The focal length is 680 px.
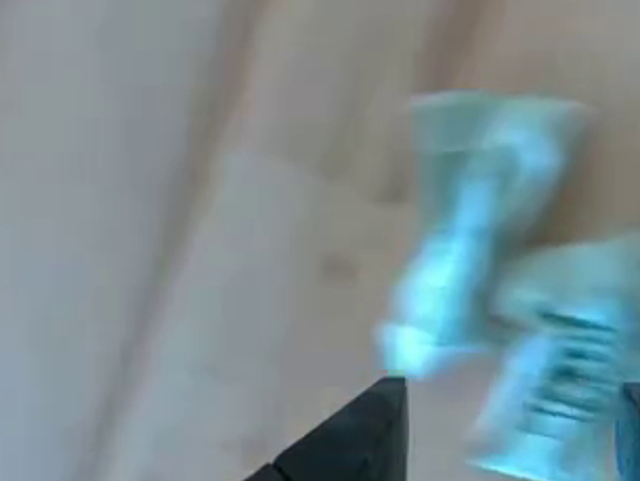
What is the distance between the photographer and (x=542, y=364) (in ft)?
0.462

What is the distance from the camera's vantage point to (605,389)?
13.8 centimetres

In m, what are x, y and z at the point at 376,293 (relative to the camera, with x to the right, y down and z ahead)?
(0.013, 0.012, 0.154)

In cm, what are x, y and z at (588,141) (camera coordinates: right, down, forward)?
(5.8, -2.2, 14.1)

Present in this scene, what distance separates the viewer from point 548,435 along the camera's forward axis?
142 mm

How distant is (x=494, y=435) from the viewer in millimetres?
148

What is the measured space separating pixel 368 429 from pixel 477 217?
2.73 inches

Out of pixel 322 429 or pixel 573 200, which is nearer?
pixel 322 429

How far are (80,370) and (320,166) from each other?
0.074 metres

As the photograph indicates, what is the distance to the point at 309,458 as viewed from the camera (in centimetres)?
7.6

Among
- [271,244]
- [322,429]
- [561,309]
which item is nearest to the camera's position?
[322,429]

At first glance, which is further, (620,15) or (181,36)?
(181,36)

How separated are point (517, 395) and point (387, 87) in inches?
2.90

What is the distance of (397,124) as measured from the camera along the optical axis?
0.151 m

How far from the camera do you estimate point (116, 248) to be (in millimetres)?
167

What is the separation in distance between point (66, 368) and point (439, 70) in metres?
0.110

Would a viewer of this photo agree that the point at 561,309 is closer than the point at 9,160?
Yes

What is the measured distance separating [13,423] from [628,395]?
0.145m

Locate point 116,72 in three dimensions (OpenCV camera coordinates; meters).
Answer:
(-0.043, -0.036, 0.165)

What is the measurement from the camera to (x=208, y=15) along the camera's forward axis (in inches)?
6.28

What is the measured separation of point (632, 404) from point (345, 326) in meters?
0.076

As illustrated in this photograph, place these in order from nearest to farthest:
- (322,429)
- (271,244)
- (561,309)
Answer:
(322,429) < (561,309) < (271,244)

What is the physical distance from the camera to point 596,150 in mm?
141
